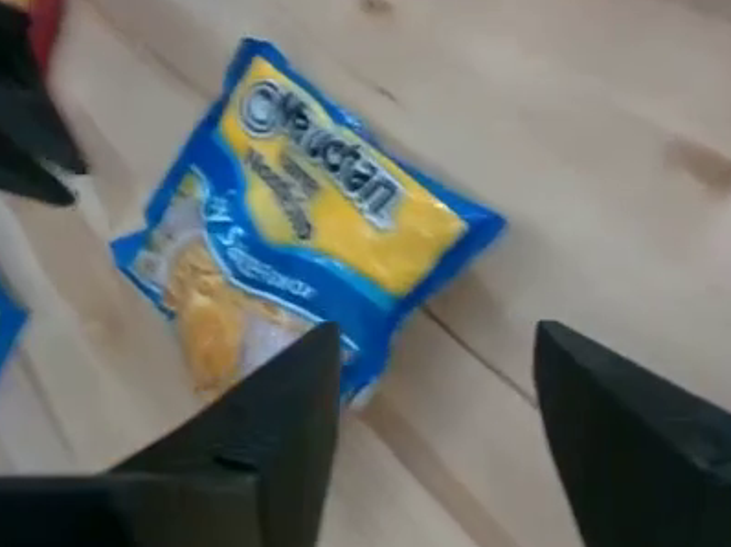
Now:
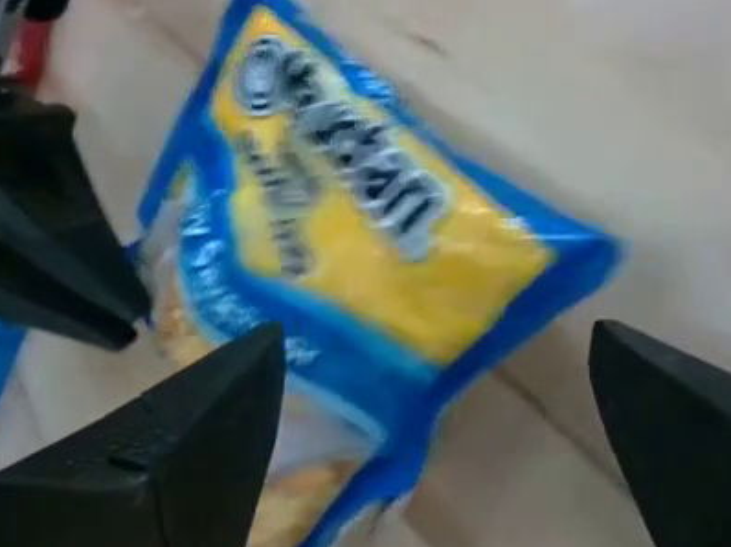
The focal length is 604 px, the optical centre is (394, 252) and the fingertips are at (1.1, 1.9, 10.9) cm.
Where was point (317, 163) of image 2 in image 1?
[313, 169]
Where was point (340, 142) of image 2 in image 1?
[330, 155]
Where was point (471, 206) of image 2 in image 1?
[417, 197]
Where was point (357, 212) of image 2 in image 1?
[344, 199]
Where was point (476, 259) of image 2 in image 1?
[421, 229]
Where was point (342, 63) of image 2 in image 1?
[324, 102]
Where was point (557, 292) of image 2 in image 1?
[469, 249]
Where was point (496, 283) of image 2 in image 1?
[434, 244]
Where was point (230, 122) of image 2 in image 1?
[237, 140]
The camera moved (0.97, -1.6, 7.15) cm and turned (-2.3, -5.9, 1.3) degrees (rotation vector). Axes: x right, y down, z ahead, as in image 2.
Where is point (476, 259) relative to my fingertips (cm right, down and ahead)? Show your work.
Same point in image 1: (421, 229)
Lens distortion: small
Corrected for the turn = (421, 229) rotated by (2.3, 5.9, -1.3) degrees = (483, 203)
Disparity in y = 203 − 259 = -56 px
Pixels from centre = 203 − 252 = -49 px
Depth = (focal length × move down − pixels from centre × move ahead) / disparity = (604 × (-1.6) − (-49) × 7.15) / (-56) = (-966.4 − (-350.35)) / (-56) = -616.05 / (-56) = 11.0 cm
Right of the camera = (x − centre x) × depth / focal length = (476 − 394) × 11.0 / 604 = 1.5 cm
Down from the camera = (y − centre y) × depth / focal length = (259 − 252) × 11.0 / 604 = 0.1 cm
Offset = (right, down, depth) − fingertips = (1.5, 0.1, 11.0) − (1.1, 1.9, 10.9) = (0.4, -1.8, 0.1) cm
Between the fingers? maybe
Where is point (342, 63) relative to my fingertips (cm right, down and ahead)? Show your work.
Same point in image 1: (324, 102)
Lens distortion: small
Corrected for the turn = (324, 102) rotated by (2.3, 5.9, -1.3) degrees = (382, 78)
Disparity in x = 382 − 342 = 40 px
Pixels from centre = 382 − 394 = -12 px
Depth = (focal length × move right − pixels from centre × move ahead) / disparity = (604 × 0.97 − (-12) × 7.15) / 40 = (585.88 − (-85.8)) / 40 = 671.68 / 40 = 16.8 cm
Right of the camera = (x − centre x) × depth / focal length = (342 − 394) × 16.8 / 604 = -1.4 cm
Down from the camera = (y − centre y) × depth / focal length = (63 − 252) × 16.8 / 604 = -5.3 cm
Offset = (right, down, depth) − fingertips = (-1.4, -5.3, 16.8) − (1.1, 1.9, 10.9) = (-2.5, -7.2, 5.9) cm
Between the fingers? no
